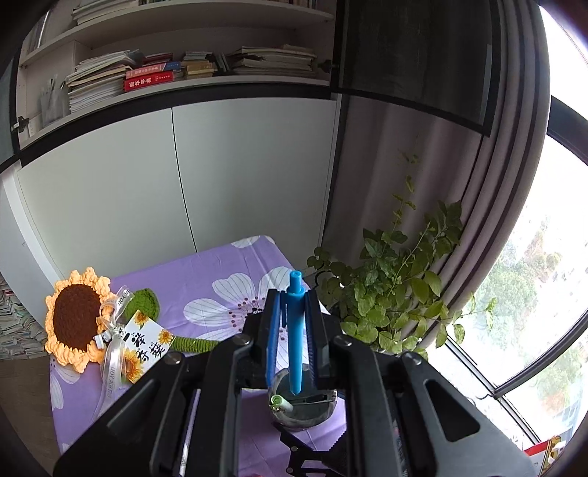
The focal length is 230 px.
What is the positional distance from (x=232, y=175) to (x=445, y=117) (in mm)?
600

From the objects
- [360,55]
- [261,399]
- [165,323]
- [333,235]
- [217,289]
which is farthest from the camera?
[333,235]

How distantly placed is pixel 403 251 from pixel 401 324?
223 mm

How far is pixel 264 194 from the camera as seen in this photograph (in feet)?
2.38

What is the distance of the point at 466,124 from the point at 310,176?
1.796 feet

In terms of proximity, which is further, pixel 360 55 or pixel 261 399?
pixel 360 55

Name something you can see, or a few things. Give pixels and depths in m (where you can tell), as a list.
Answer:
- crocheted sunflower (75, 317)
- leafy plant (397, 293): 0.576 m
- card (145, 343): 0.260 m
- blue pen (294, 330): 0.122 m

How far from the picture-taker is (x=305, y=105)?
0.60 m

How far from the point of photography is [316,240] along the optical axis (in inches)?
39.62

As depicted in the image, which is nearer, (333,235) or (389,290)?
(389,290)

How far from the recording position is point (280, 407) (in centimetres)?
15.9

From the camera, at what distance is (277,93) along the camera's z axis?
558 millimetres

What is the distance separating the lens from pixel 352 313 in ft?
2.10

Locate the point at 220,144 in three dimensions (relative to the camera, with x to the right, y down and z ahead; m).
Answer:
(-0.202, -0.260, 0.551)

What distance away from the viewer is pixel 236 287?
0.41 m

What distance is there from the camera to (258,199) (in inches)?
28.53

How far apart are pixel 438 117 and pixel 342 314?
63.9 centimetres

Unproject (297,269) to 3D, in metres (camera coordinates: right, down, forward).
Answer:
(0.013, 0.137, 1.054)
